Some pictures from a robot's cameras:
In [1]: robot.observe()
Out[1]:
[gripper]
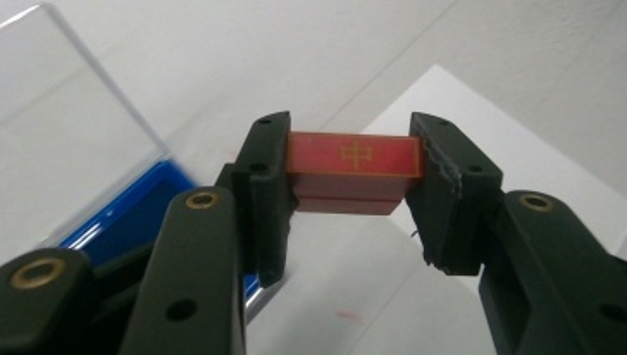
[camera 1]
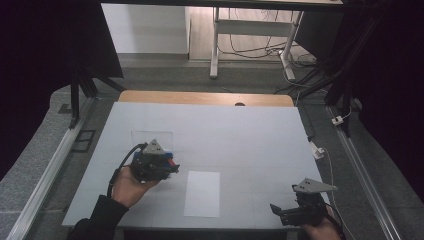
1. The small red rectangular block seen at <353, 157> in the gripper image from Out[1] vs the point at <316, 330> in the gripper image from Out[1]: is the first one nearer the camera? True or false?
true
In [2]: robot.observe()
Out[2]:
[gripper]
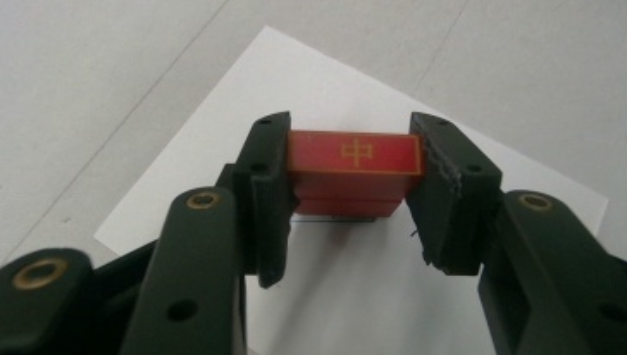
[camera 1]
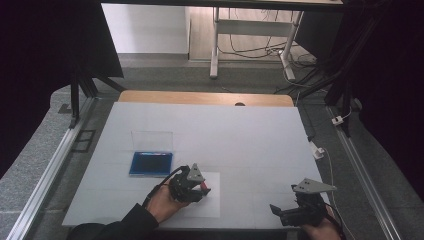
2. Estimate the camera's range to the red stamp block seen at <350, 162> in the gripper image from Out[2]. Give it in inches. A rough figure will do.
The camera is 4 inches from the red stamp block seen at <350, 162> in the gripper image from Out[2].
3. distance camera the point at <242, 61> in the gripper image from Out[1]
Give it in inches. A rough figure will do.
Close to 10 inches.
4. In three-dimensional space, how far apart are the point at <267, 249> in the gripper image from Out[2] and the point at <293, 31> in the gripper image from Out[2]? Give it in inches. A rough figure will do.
4 inches or so.
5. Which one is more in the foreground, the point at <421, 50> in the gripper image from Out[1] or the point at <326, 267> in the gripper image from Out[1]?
The point at <326, 267> in the gripper image from Out[1].
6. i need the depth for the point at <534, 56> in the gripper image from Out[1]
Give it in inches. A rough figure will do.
10 inches, roughly.
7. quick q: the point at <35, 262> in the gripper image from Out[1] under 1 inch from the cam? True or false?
false
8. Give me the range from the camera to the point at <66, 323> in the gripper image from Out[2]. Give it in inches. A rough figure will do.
Depth: 2 inches.
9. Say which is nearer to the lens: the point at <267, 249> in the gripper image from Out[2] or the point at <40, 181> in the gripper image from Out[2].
I'd say the point at <267, 249> in the gripper image from Out[2].
